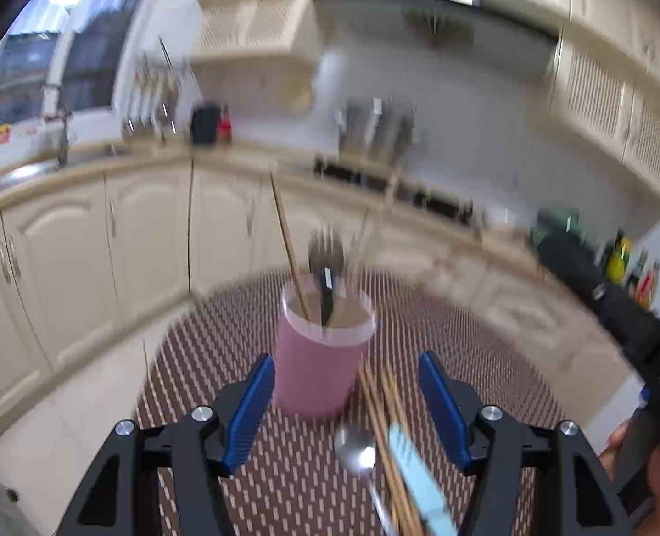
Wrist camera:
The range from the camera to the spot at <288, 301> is 23.2 centimeters.
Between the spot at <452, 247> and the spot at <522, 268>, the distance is 22.9 centimeters.
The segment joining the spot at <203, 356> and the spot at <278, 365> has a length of 9.8 centimeters.
